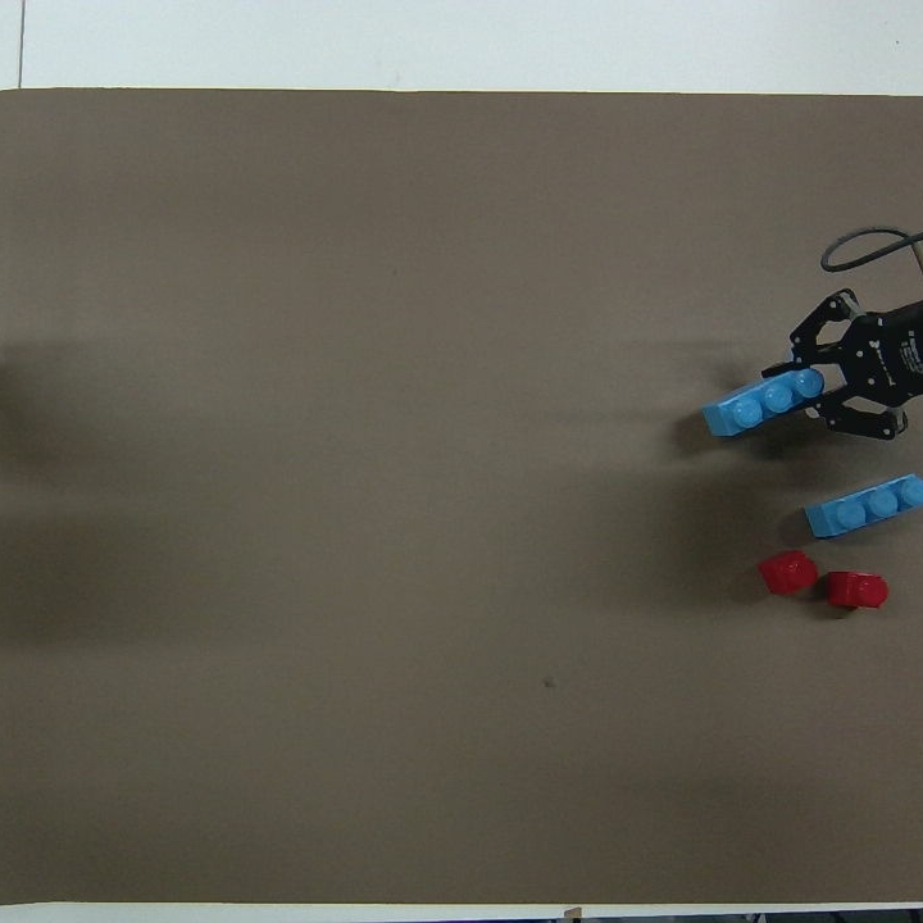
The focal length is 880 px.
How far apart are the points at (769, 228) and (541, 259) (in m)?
0.23
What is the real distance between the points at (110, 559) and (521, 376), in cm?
43.9
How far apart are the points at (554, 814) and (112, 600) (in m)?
0.46
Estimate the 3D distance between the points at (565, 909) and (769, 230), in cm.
68.7
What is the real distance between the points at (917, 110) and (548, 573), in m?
0.61
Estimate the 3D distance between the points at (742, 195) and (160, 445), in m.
0.63
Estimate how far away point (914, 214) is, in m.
0.89
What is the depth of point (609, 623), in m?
0.84
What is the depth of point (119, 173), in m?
0.89
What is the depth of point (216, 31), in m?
0.91
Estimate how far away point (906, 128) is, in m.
0.90
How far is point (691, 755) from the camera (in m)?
0.83
